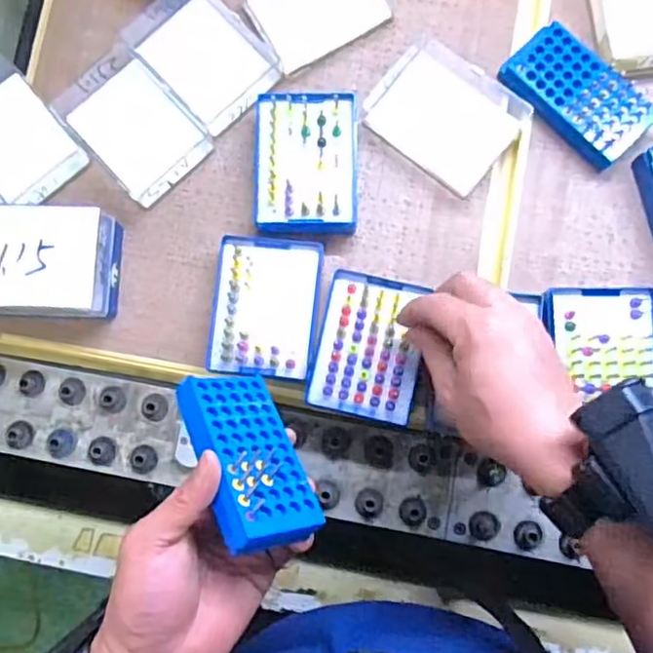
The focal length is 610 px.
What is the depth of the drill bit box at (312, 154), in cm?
47.8
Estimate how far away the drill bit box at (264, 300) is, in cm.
47.5
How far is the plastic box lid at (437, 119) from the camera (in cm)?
49.3
